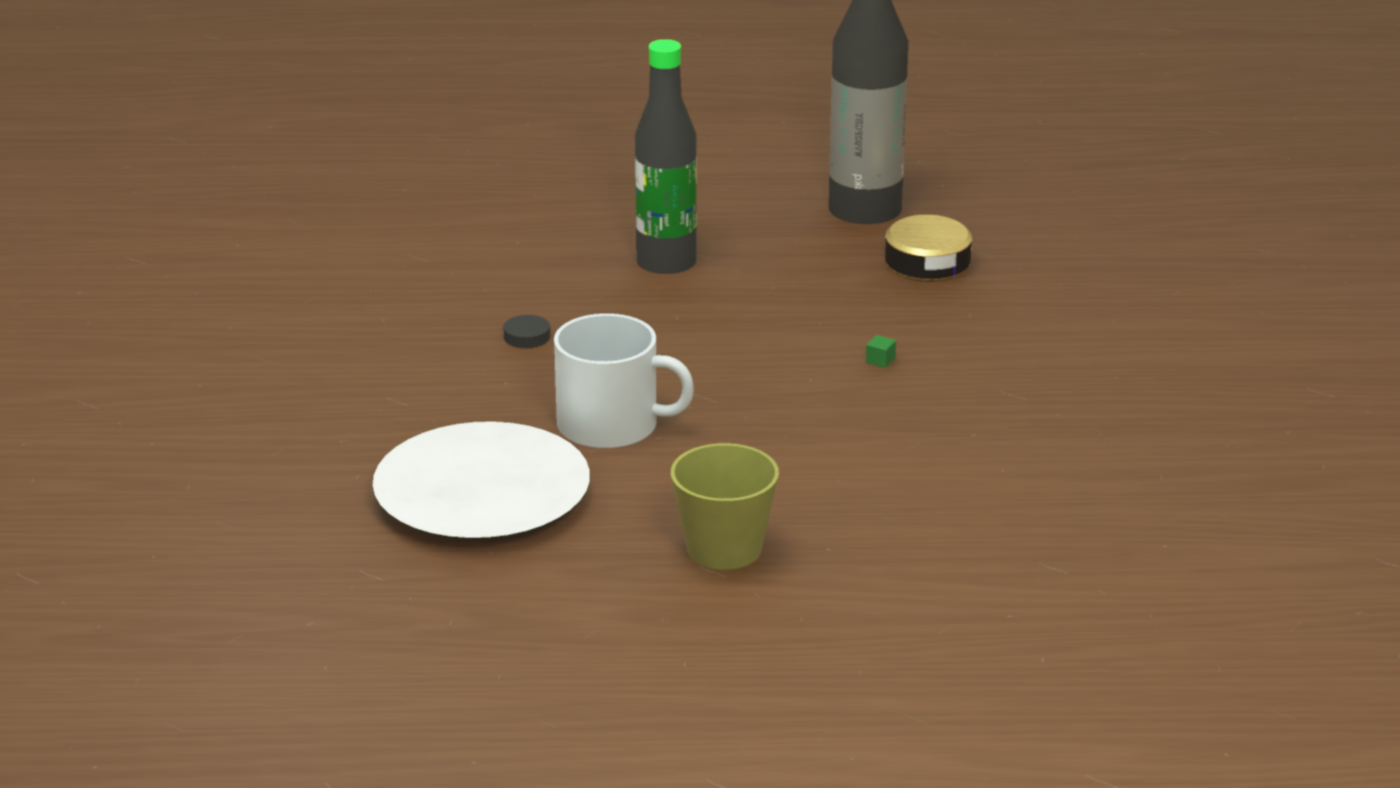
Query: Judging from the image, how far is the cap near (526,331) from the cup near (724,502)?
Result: 44 centimeters.
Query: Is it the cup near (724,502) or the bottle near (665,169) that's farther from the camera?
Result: The bottle.
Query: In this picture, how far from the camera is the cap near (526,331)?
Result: 262 centimeters.
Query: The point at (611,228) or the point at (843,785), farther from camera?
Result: The point at (611,228).
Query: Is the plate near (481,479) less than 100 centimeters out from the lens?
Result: No.
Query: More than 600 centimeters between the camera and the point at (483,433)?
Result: No.
